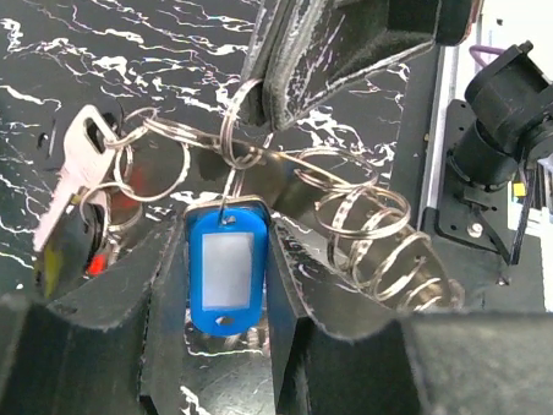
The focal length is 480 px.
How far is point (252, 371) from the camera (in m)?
0.384
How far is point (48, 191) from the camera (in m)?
0.462
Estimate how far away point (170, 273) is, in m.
0.094
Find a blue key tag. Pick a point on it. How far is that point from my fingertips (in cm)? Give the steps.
Where the fingertips would meet: pixel (230, 228), depth ≈ 14.9 cm
Blue key tag: pixel (228, 240), depth ≈ 13.0 cm
Ahead = object depth - fingertip depth = 13.0 - 14.9 = -1.9 cm
Right of the fingertips ≈ 0.0 cm
Down from the fingertips ≈ 0.1 cm
Straight-line distance = √(ahead² + right² + down²) = √((-1.9)² + 0.0² + 0.1²) = 1.9 cm
